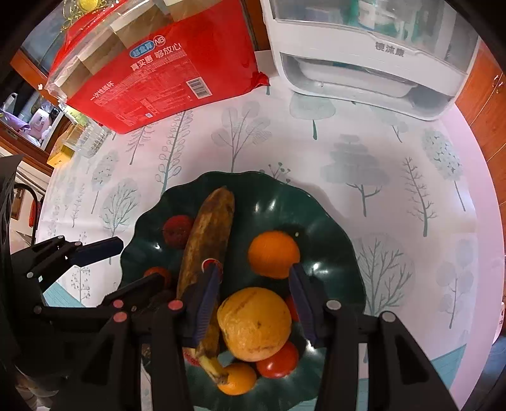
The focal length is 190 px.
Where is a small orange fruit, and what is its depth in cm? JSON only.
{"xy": [273, 251], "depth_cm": 13.4}
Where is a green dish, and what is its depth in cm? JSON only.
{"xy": [268, 204], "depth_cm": 16.6}
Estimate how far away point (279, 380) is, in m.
0.125
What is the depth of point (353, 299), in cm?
12.4
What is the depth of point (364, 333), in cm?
6.2
